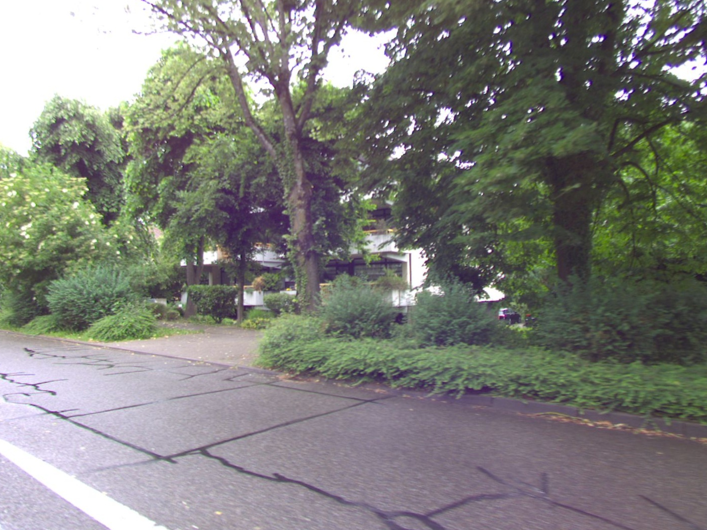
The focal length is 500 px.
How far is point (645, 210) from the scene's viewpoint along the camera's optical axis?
1709 centimetres

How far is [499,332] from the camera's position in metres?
8.50

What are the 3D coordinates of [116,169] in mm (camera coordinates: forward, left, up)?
(25162, 12328, 4817)

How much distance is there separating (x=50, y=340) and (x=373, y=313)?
1087 cm

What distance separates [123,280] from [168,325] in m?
3.17

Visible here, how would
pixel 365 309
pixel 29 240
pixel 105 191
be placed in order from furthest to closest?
1. pixel 105 191
2. pixel 29 240
3. pixel 365 309

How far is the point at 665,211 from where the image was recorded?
58.0 ft

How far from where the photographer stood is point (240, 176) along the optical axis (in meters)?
17.7

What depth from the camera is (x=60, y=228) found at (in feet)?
52.1

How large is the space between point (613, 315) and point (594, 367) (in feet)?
3.01

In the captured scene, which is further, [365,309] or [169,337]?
[169,337]

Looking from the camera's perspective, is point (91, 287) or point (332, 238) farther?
point (332, 238)

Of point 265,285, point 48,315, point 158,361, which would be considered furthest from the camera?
point 265,285

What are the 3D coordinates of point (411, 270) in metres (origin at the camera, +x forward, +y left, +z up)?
(28.05, -3.14, -0.30)

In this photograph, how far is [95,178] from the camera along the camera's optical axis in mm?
24559

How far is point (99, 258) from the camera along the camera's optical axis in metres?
16.3

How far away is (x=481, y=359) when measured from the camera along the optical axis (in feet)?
23.7

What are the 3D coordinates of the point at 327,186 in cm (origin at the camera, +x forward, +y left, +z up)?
(1775, 97, 269)

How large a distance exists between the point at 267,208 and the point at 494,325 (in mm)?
11613

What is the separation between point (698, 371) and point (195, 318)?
1846 cm

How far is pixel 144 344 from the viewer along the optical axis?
13.3 metres

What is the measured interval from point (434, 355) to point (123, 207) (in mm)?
17357

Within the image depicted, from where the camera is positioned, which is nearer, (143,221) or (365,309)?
(365,309)
